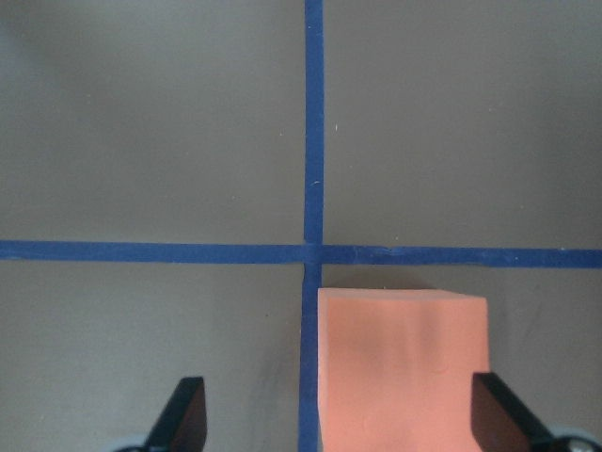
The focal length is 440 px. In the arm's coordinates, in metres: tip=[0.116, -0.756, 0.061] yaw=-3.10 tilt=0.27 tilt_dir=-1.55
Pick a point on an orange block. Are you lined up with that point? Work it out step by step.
Orange block: at (400, 352)
Where the gripper would land: (334, 382)
Offset right in the image ≈ 0.024 m
Offset up in the image ≈ 0.011 m
Image right, in the arm's axes = (cos(yaw), sin(yaw)) = (cos(-3.10), sin(-3.10)) = (-0.999, -0.042)
Image up, in the arm's axes = (-sin(yaw), cos(yaw)) = (0.042, -0.999)
Move = offset right × image right + offset up × image up = 0.024 × (-0.999, -0.042) + 0.011 × (0.042, -0.999) = (-0.024, -0.012) m
Target = tip + move = (0.116, -0.756) + (-0.024, -0.012) = (0.092, -0.768) m
Length of the move = √((-0.024)² + (-0.012)²) = 0.027 m
Lined up (within 0.02 m)? 0.027 ≥ 0.02, so no
